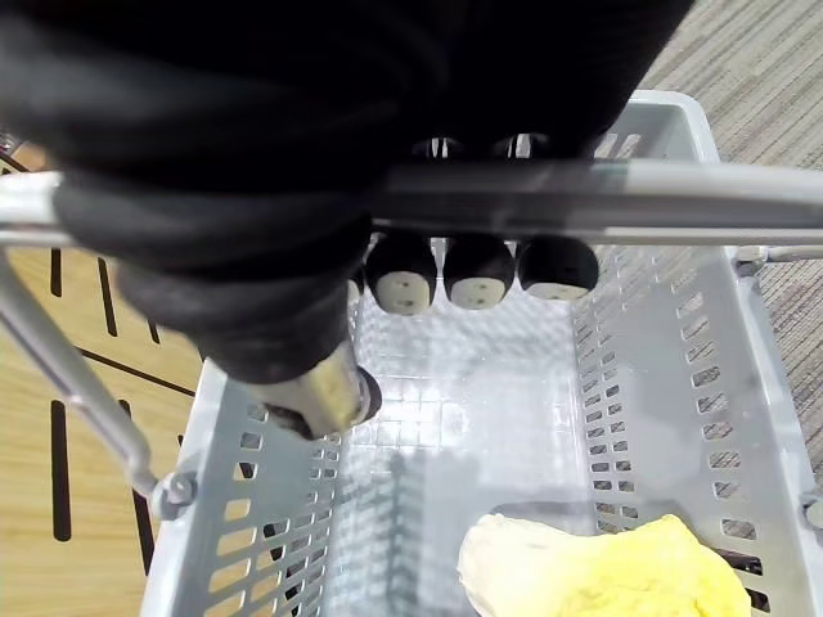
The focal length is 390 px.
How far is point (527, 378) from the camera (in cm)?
36.9
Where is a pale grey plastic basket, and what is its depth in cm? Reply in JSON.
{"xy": [630, 405], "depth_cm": 27.7}
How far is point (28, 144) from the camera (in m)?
0.045
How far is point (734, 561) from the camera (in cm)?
17.8
